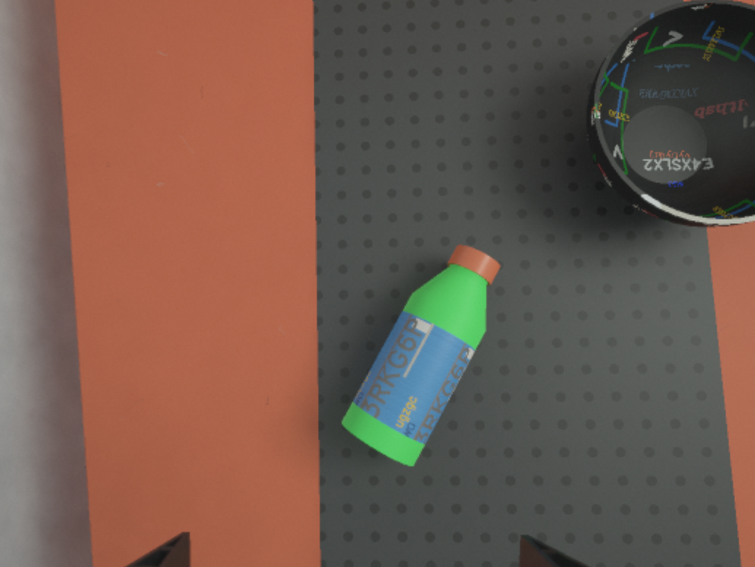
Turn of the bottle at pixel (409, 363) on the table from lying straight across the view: 61 degrees
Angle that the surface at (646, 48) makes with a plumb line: 32 degrees
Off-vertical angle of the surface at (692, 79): 50 degrees
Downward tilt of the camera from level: 83 degrees
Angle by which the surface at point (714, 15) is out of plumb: 8 degrees
